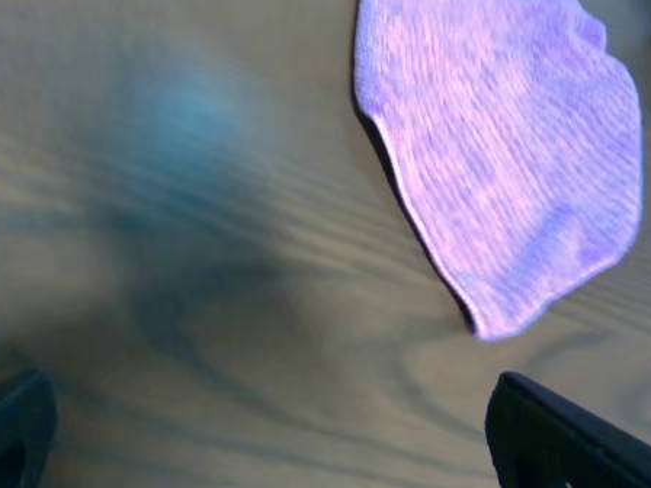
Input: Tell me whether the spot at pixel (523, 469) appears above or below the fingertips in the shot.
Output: below
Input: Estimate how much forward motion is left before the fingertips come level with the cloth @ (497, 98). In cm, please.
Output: 25.5 centimetres
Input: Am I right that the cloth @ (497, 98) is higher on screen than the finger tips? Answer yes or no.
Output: yes
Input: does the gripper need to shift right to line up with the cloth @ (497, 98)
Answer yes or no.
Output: yes
